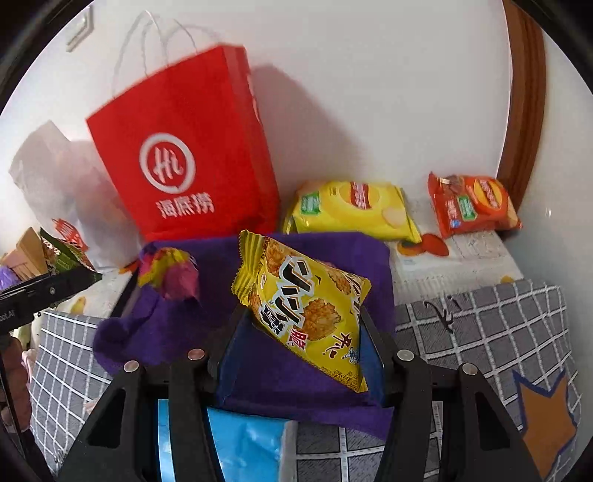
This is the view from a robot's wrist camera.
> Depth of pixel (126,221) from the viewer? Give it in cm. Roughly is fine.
31 centimeters.
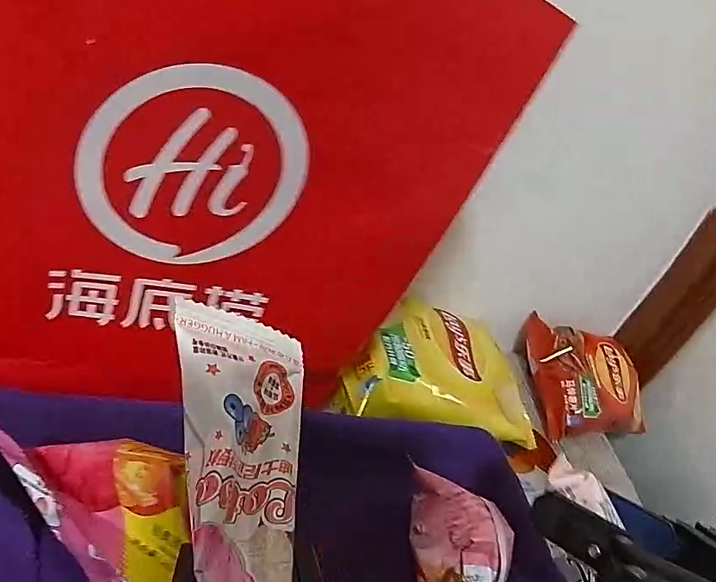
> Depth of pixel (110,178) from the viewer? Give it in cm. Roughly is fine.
17 centimeters.
